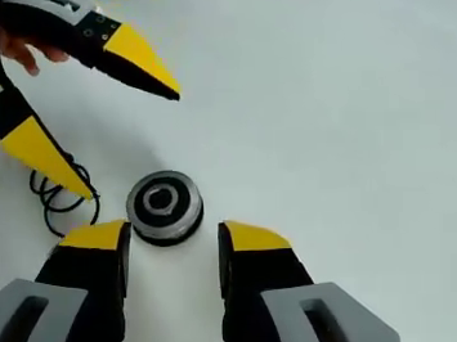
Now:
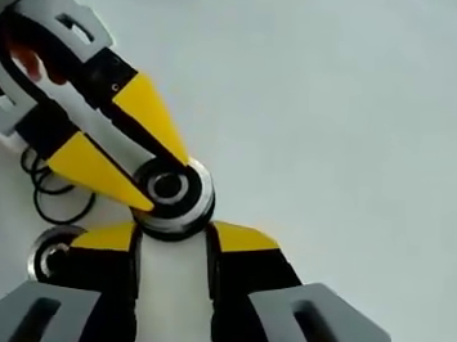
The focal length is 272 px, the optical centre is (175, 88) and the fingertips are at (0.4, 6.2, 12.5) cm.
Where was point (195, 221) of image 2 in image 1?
[184, 227]
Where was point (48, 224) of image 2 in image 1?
[58, 238]
